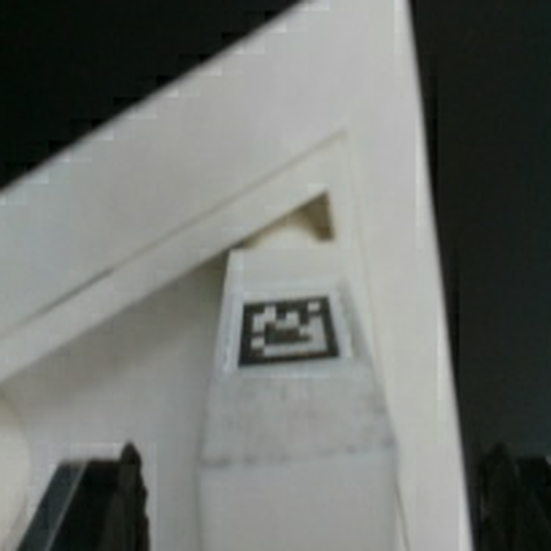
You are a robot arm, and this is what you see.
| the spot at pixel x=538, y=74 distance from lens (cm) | 14.1 |
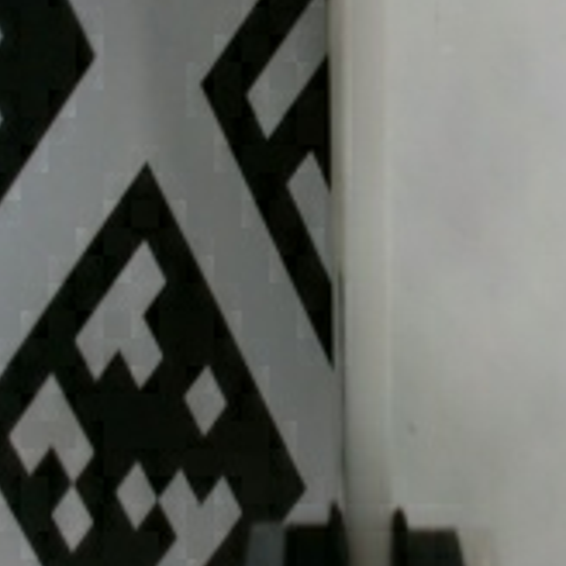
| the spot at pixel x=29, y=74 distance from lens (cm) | 10.5 |
